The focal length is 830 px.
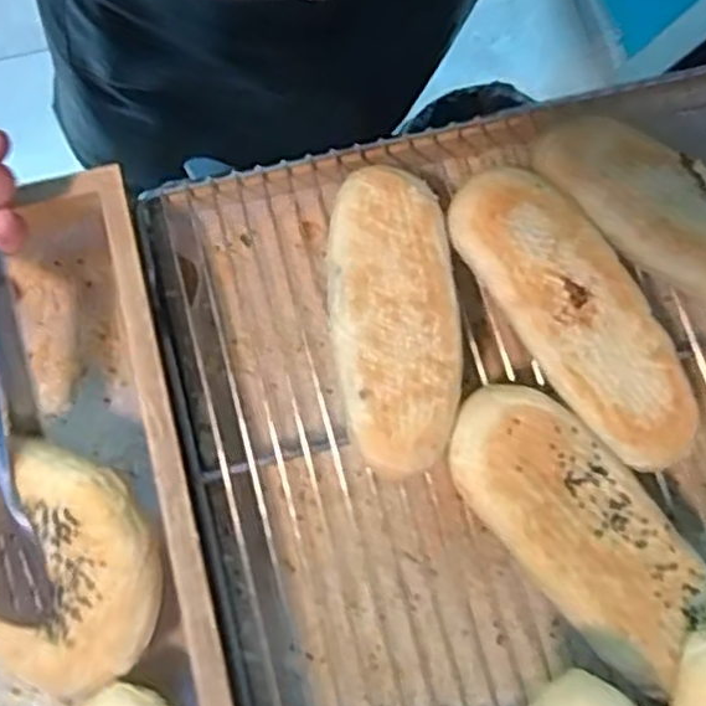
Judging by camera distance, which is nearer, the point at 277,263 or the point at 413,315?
the point at 413,315

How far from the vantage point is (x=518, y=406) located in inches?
16.99

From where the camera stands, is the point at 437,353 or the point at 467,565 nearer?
the point at 437,353

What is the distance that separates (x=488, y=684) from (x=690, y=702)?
0.137 metres

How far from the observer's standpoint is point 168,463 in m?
0.392

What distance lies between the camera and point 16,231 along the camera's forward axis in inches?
13.62

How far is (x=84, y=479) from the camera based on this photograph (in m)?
0.373

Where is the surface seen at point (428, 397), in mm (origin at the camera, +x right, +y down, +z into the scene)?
(34, 18, 423)

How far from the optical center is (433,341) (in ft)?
1.399

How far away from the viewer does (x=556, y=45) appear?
145.2 cm

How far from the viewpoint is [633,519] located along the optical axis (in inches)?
17.10

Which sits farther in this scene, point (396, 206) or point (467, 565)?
point (467, 565)

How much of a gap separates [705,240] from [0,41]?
1.334 m

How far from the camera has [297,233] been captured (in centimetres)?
49.8

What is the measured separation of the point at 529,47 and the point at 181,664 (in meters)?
1.280

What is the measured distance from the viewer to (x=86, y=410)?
46.1 cm

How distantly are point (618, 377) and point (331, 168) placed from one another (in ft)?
0.581

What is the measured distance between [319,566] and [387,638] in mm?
48

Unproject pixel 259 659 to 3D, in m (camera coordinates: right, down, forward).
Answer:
(-0.048, 0.142, 0.433)

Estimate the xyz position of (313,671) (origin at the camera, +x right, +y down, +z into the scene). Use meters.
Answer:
(-0.025, 0.162, 0.481)

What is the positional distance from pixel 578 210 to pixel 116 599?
0.289 metres
